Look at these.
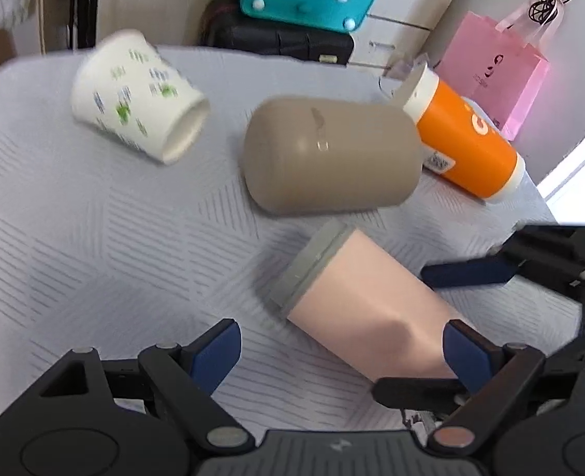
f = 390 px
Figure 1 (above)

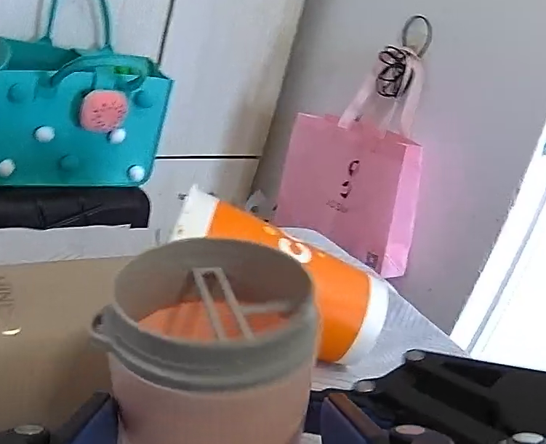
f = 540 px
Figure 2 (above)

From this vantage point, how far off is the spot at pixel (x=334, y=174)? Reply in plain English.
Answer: The camera is 42.3 inches from the spot at pixel (x=334, y=174).
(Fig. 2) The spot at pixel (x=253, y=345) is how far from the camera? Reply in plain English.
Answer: It's 4.7 inches away.
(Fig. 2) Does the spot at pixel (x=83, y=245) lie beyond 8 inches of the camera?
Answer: Yes
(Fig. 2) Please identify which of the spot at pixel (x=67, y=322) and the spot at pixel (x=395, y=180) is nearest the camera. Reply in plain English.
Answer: The spot at pixel (x=67, y=322), it seems.
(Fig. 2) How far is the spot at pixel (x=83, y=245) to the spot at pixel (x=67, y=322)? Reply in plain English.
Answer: Around 7.7 inches, point to point.
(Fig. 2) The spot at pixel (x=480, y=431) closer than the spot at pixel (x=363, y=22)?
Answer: Yes
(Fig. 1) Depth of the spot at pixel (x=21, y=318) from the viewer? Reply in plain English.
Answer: Somewhere near 6.7 inches.
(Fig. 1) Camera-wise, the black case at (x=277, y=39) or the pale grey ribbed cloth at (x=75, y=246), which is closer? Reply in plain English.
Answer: the pale grey ribbed cloth
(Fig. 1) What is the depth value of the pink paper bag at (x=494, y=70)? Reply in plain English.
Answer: I'd say 33.6 inches.
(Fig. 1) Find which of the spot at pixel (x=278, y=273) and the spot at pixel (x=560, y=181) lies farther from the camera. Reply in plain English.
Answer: The spot at pixel (x=560, y=181) sits farther back.
